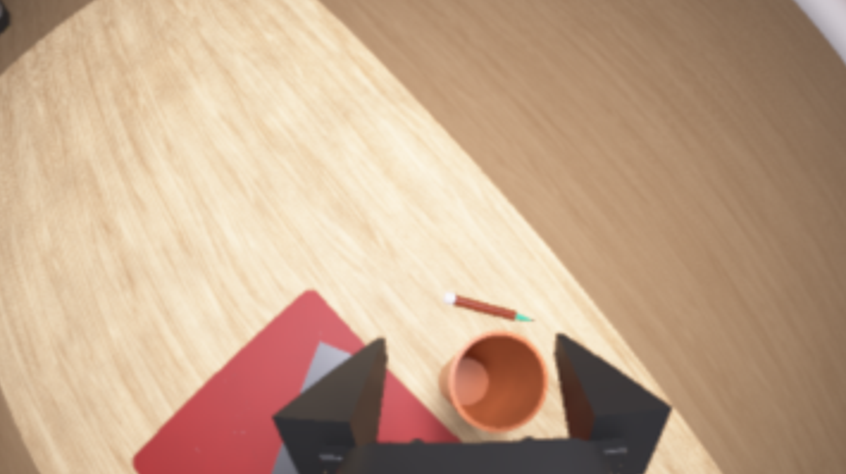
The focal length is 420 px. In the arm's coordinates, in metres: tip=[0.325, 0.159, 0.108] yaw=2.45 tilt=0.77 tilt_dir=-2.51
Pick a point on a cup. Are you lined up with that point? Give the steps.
Cup: pixel (496, 382)
Where the gripper would land if lowered vertically: (420, 363)
Offset right in the picture ≈ 0.066 m
Offset up in the picture ≈ -0.018 m
Picture right, in the arm's axes = (cos(yaw), sin(yaw)) = (cos(2.45), sin(2.45)) = (-0.770, 0.638)
Picture up, in the arm's axes = (-sin(yaw), cos(yaw)) = (-0.638, -0.770)
Move = offset right × picture right + offset up × picture up = 0.066 × (-0.770, 0.638) + (-0.018) × (-0.638, -0.770) = (-0.039, 0.056) m
Goal = tip + move = (0.325, 0.159) + (-0.039, 0.056) = (0.286, 0.215) m
Length of the move = √((-0.039)² + 0.056²) = 0.068 m
Lined up (within 0.02 m)? 0.068 ≥ 0.02, so no
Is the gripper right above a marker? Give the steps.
Marker: pixel (484, 308)
Where the gripper would land if lowered vertically: (420, 363)
Offset right in the picture ≈ 0.061 m
Offset up in the picture ≈ 0.052 m
Picture right, in the arm's axes = (cos(yaw), sin(yaw)) = (cos(2.45), sin(2.45)) = (-0.770, 0.638)
Picture up, in the arm's axes = (-sin(yaw), cos(yaw)) = (-0.638, -0.770)
Move = offset right × picture right + offset up × picture up = 0.061 × (-0.770, 0.638) + 0.052 × (-0.638, -0.770) = (-0.080, -0.001) m
Goal = tip + move = (0.325, 0.159) + (-0.080, -0.001) = (0.245, 0.158) m
Length of the move = √((-0.080)² + (-0.001)²) = 0.080 m
Lined up (within 0.02 m)? 0.080 ≥ 0.02, so no
